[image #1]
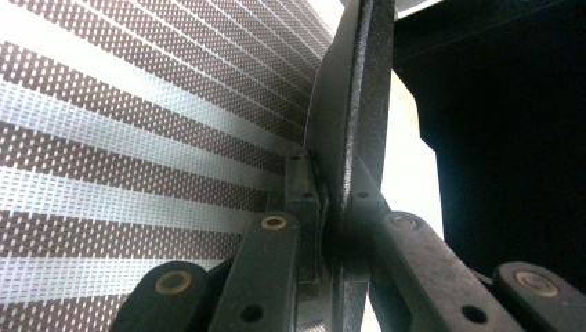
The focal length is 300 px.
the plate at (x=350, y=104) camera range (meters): 0.087
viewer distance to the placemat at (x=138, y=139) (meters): 0.108
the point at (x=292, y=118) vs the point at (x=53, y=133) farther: point at (x=292, y=118)
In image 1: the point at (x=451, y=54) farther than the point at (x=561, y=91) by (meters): 0.168
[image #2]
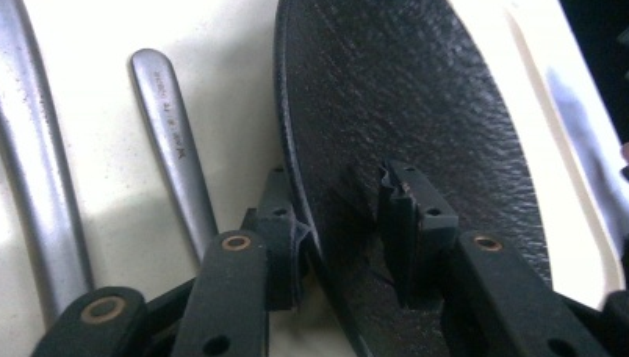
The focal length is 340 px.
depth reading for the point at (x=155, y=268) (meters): 0.097
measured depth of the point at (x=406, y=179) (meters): 0.093
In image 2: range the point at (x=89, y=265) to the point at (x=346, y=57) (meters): 0.114
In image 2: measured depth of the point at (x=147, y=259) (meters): 0.096
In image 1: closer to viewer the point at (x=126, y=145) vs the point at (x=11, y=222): point at (x=11, y=222)
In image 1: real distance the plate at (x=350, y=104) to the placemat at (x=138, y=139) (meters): 0.075
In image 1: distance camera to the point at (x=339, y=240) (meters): 0.081
